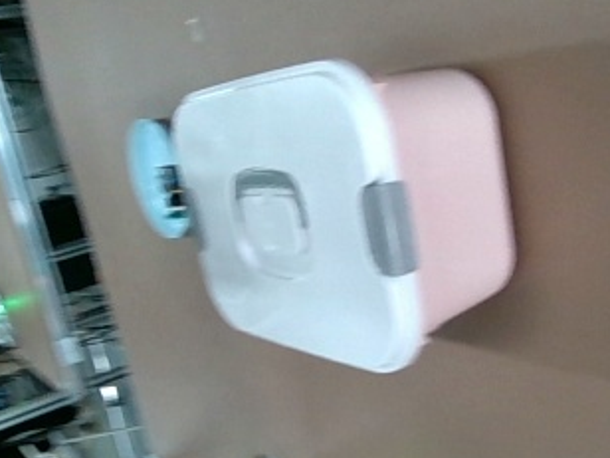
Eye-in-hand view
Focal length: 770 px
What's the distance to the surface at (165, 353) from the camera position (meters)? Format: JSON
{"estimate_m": 1.49}
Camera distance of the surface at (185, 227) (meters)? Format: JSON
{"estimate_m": 1.21}
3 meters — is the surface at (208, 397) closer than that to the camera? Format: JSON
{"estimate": true}
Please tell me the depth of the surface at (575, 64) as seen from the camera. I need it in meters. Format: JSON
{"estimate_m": 0.56}
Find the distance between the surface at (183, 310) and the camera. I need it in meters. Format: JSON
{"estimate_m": 1.35}
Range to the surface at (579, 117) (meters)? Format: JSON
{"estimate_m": 0.57}
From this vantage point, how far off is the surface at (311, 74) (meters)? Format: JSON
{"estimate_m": 0.57}
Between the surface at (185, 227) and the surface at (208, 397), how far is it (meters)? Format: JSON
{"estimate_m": 0.34}
